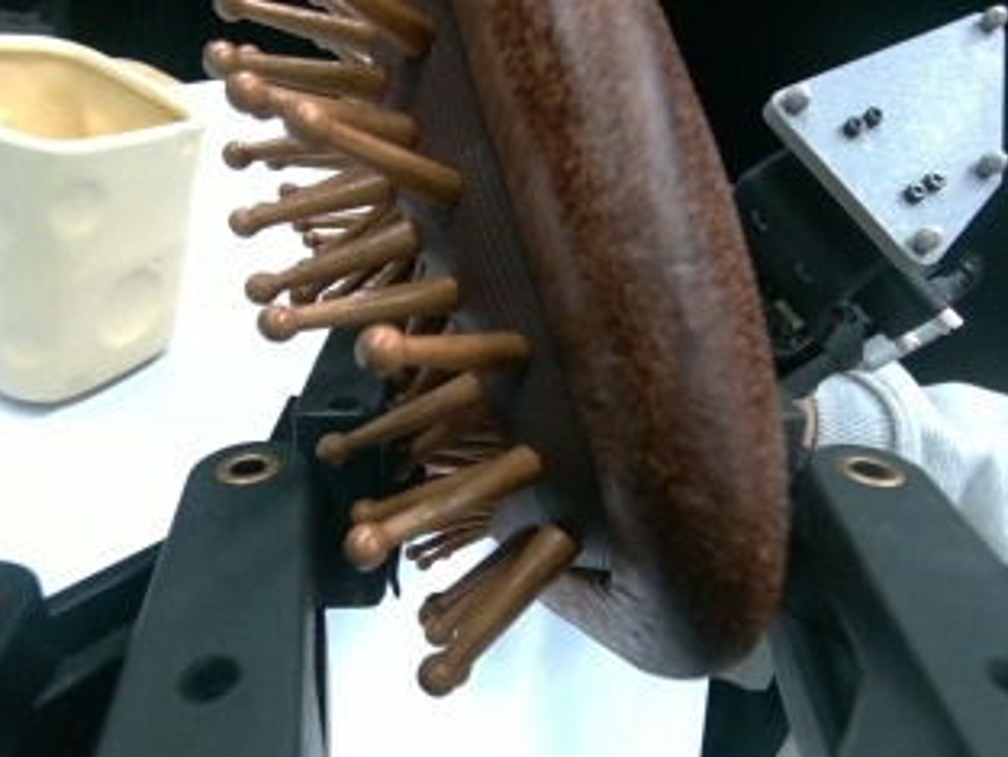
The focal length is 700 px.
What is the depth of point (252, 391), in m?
0.319
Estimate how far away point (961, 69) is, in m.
0.177
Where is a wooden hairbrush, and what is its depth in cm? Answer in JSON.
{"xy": [520, 227], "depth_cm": 6.6}
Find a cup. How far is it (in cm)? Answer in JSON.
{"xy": [37, 146], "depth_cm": 20.4}
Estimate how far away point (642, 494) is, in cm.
6.0
